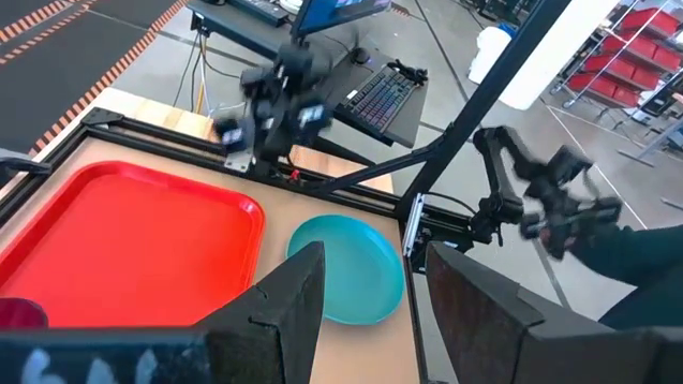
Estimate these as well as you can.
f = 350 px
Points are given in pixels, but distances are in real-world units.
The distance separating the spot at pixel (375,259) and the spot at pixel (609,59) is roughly 574.7 centimetres.
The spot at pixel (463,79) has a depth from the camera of 395.6 centimetres.
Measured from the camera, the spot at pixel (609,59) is 479.9 centimetres away.
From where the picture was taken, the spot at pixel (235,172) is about 80.8 centimetres away.
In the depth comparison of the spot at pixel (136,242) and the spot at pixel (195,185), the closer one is the spot at pixel (136,242).
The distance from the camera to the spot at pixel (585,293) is 264.1 centimetres.
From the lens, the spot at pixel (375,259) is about 87.2 centimetres away.
